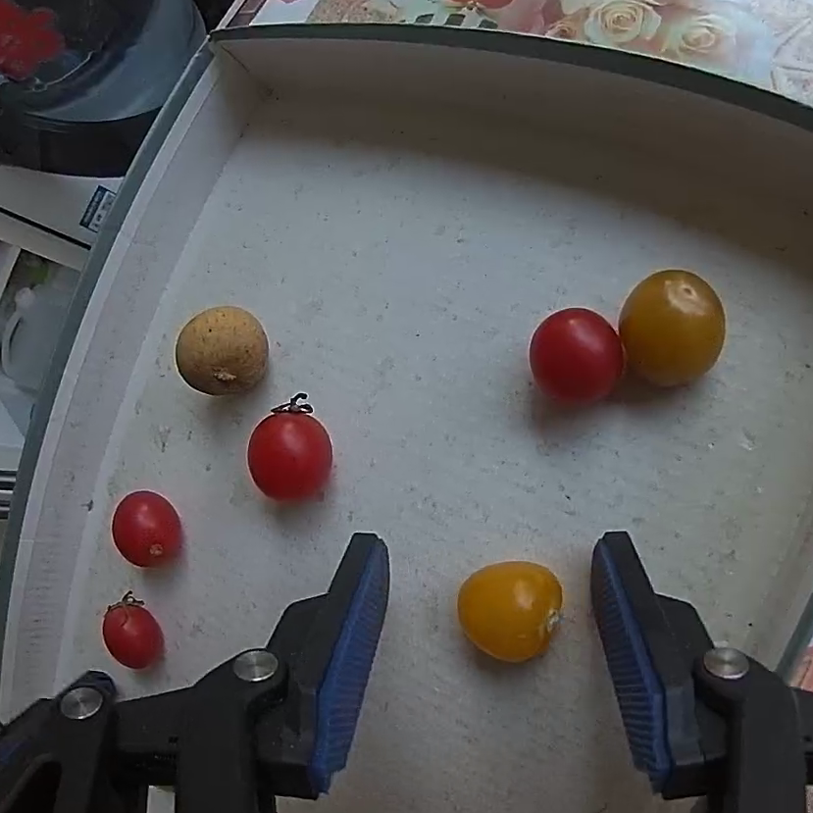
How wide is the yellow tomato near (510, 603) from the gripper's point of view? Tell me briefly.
Around 0.8 inches, I'd say.
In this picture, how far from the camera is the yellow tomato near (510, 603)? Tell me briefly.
It's about 4.5 inches away.
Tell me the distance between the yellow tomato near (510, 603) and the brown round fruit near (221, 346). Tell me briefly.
That's roughly 3.7 inches.
